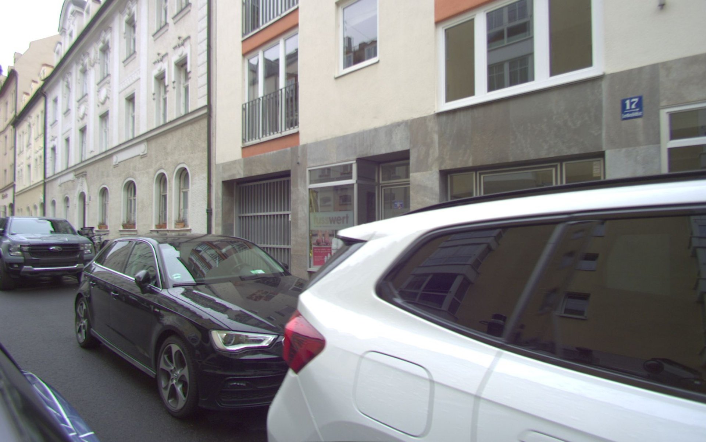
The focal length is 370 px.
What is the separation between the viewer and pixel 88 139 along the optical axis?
1892cm

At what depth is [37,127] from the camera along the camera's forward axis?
28413mm

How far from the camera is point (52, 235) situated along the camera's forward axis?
971cm

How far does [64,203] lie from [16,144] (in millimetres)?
19936

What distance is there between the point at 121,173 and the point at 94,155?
13.9ft

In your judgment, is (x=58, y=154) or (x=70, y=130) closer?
(x=70, y=130)

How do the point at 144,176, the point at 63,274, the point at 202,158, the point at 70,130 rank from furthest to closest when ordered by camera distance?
the point at 70,130 → the point at 144,176 → the point at 202,158 → the point at 63,274

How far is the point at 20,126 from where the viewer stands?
33.4 m

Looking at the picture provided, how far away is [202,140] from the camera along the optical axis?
1093cm

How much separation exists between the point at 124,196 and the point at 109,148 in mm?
2765

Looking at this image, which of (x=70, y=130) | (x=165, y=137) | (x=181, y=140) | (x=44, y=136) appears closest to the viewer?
(x=181, y=140)

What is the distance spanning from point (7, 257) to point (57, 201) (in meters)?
17.9

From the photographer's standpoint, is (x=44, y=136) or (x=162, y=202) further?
(x=44, y=136)

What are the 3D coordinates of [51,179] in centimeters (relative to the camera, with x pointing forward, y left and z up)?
(2415, 1950, 255)

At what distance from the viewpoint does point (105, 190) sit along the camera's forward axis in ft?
57.7

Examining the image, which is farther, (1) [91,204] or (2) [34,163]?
(2) [34,163]

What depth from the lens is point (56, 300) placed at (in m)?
7.56

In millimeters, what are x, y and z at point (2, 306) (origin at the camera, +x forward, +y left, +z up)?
(6937, 6535, -1591)

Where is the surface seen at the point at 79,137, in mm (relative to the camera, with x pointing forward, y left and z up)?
(20174, 14727, 4402)

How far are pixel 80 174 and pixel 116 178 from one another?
5.21 m

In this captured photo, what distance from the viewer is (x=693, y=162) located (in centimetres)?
101

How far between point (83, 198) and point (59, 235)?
1240 centimetres

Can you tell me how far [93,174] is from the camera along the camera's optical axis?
18.1 metres
